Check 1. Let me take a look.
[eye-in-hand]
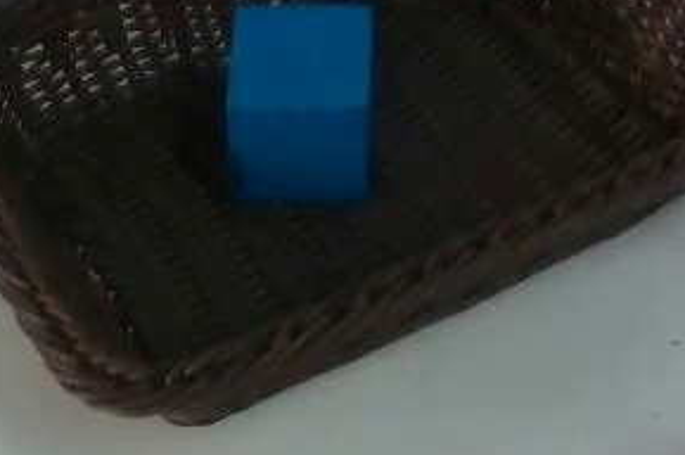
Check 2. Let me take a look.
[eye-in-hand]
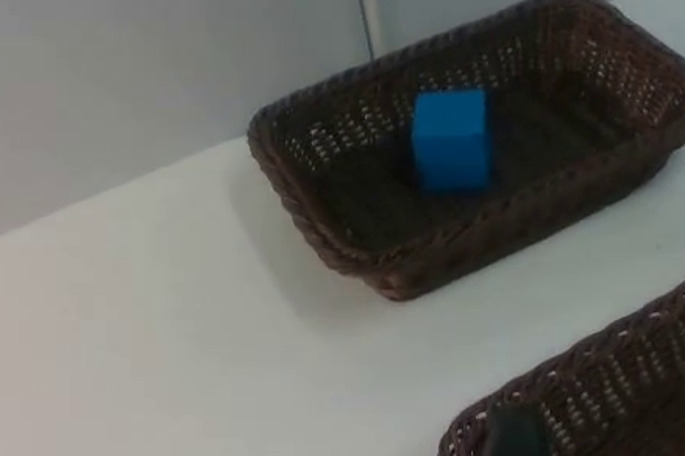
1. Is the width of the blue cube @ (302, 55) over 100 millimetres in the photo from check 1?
no
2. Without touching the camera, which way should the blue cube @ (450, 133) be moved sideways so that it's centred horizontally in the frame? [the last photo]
left
